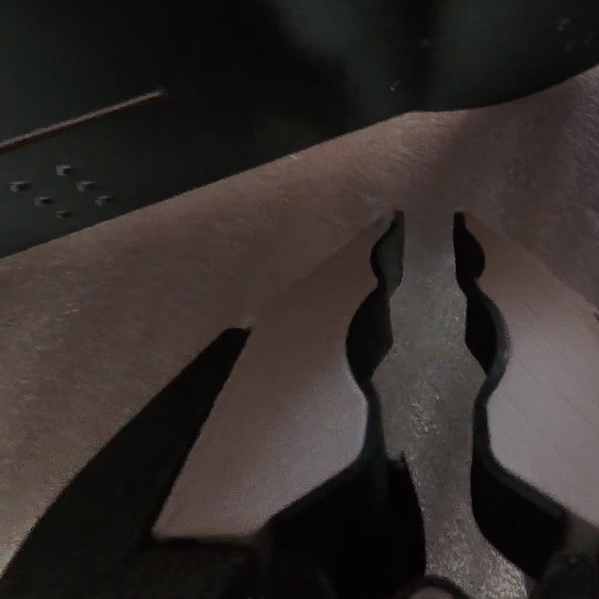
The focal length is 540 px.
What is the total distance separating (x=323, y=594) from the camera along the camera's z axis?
6.0 cm

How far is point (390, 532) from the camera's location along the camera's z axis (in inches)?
5.72

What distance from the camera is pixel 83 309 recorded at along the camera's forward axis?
0.534 ft

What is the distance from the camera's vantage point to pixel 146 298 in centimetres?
16.2
